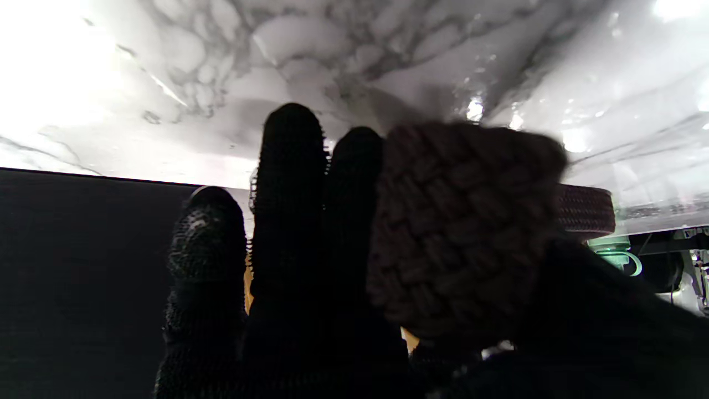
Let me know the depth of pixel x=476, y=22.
68 mm, roughly.
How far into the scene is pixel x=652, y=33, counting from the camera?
Looks like 74 mm.
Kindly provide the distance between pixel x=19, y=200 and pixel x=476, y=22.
Roughly 176 mm.
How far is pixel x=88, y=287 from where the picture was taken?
Its depth is about 127 mm.
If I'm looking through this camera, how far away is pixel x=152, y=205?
It's 147 mm away.
